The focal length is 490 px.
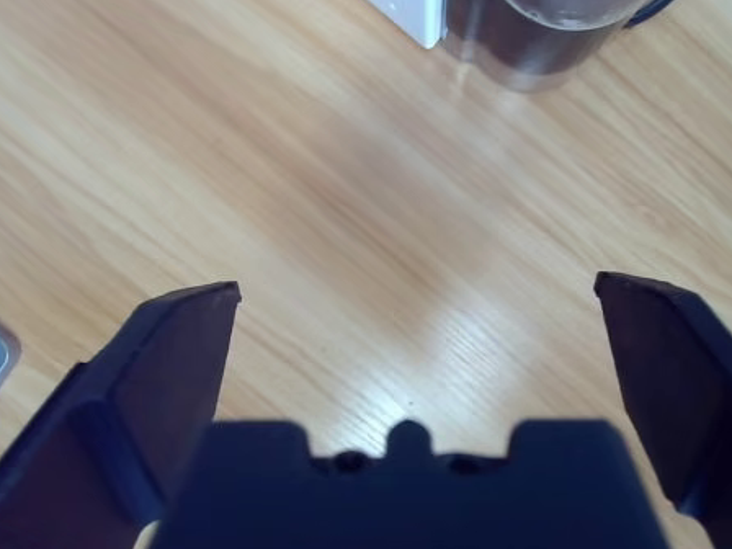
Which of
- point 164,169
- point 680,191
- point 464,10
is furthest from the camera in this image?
point 164,169

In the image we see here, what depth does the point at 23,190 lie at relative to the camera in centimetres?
28.8

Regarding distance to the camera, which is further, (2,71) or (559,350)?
(2,71)

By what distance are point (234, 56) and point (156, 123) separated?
5.6cm

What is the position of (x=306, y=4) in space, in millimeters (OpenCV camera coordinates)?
(-30, -140, 265)

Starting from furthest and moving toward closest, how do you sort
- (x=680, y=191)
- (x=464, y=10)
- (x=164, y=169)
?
(x=164, y=169)
(x=680, y=191)
(x=464, y=10)

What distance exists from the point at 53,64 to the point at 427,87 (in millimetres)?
202

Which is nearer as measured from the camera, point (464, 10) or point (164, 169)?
point (464, 10)

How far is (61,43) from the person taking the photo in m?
0.281

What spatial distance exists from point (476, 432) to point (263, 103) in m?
0.215

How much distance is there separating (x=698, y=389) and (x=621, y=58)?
0.227 meters

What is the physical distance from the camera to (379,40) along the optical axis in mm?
262

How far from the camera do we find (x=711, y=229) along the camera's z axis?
0.248m

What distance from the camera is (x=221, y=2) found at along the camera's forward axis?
0.885ft

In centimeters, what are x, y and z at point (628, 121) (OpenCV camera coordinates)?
(13.7, -8.0, 25.0)

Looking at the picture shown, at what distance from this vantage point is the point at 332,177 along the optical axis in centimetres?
26.9

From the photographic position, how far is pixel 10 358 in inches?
11.43

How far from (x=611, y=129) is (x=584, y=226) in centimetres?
5.2

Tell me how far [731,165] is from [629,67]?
2.94 inches

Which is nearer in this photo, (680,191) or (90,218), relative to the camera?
(680,191)

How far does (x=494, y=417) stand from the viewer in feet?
0.877

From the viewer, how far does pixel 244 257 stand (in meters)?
0.277

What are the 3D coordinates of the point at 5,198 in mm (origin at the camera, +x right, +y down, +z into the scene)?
(-201, -42, 290)
